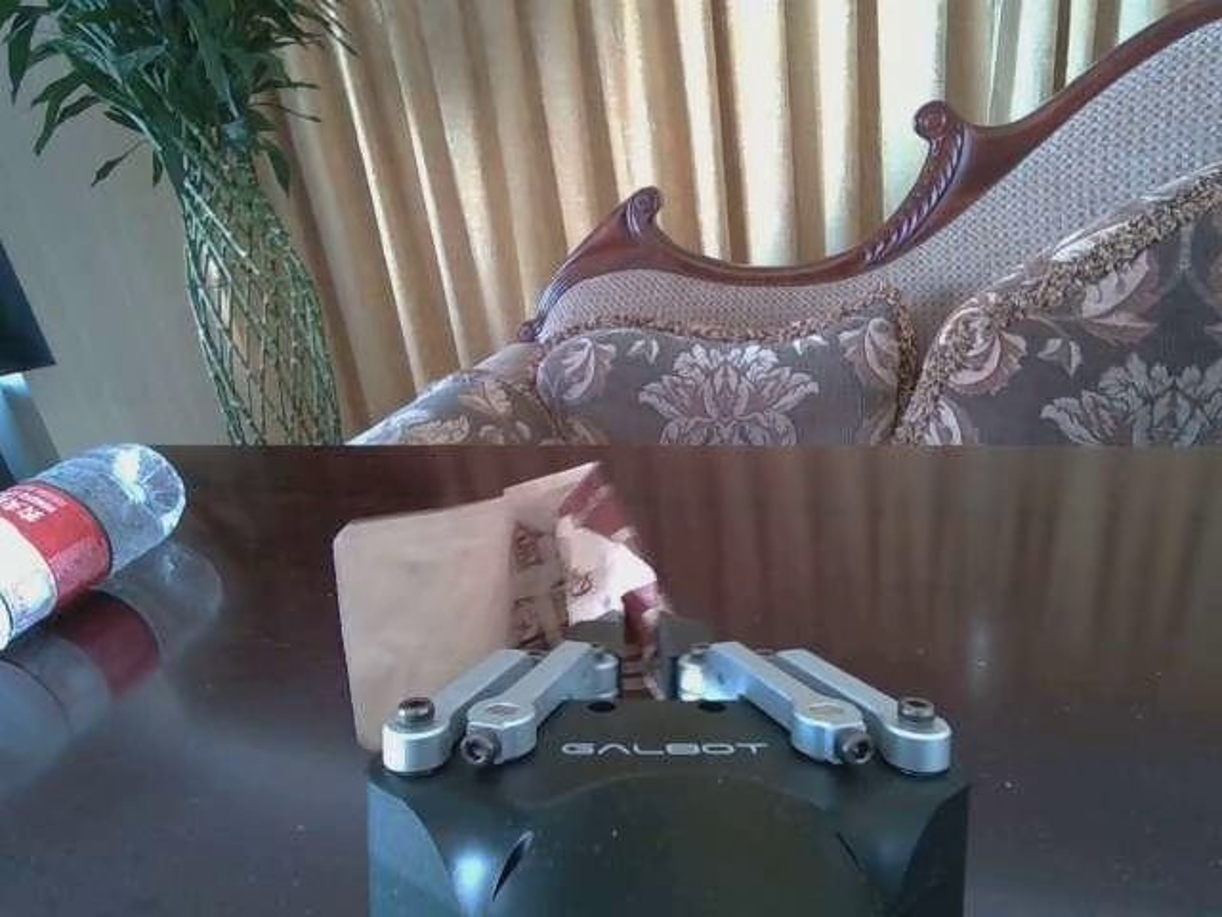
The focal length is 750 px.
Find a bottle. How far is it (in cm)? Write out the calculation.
Position in the image: (107, 505)
Opposite edges: (35, 478), (102, 580)
Size in pixels = √((102 - 35)² + (580 - 478)²) = 122 px
Actual size ≈ 5.9 cm
Distance from the camera = focal length × actual size / size in pixels = 750 × 5.9 / 122 = 36.3 cm
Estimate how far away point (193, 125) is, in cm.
167.0
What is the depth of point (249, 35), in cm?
164.7
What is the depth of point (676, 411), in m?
1.376
